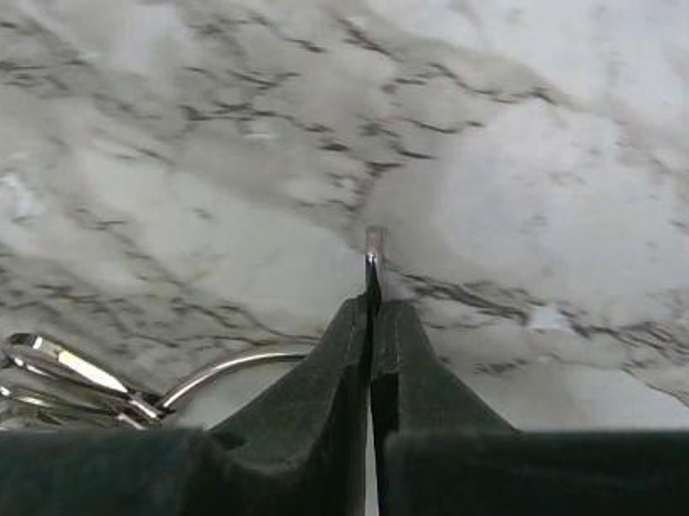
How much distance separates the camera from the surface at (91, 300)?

The distance between the lens and the surface at (91, 300) is 15.6 centimetres.

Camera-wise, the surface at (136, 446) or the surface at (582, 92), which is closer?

Between the surface at (582, 92) and the surface at (136, 446), the nearer to the camera turns out to be the surface at (136, 446).

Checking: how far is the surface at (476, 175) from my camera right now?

The distance between the camera and the surface at (476, 175) comes out to 14.5 centimetres.

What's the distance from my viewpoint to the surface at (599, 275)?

In this image, the depth of the surface at (599, 275) is roughly 14.9 centimetres.

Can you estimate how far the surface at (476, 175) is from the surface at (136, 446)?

Measured in 3D, the distance from the surface at (136, 446) to the surface at (476, 175) is 12.1 centimetres.

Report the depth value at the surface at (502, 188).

The photo places the surface at (502, 188) at a depth of 14.6 centimetres.

